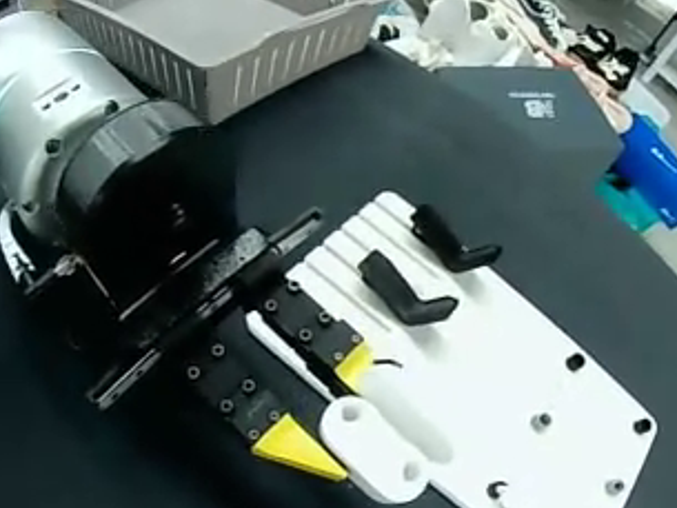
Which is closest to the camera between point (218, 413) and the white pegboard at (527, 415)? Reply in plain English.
In this photo, of point (218, 413) and the white pegboard at (527, 415), the one closer to the camera is point (218, 413).
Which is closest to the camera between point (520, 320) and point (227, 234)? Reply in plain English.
In this photo, of point (520, 320) and point (227, 234), the one closer to the camera is point (227, 234).
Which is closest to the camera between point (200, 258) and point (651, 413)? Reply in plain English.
In this photo, of point (200, 258) and point (651, 413), the one closer to the camera is point (200, 258).
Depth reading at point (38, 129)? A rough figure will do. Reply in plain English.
The distance from the camera to point (38, 129) is 20 centimetres.
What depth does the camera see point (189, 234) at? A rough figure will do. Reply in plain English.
The distance from the camera to point (189, 234) is 19 centimetres.
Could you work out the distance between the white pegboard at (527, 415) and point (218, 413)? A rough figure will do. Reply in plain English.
The 3D distance between the white pegboard at (527, 415) and point (218, 413) comes to 22 centimetres.
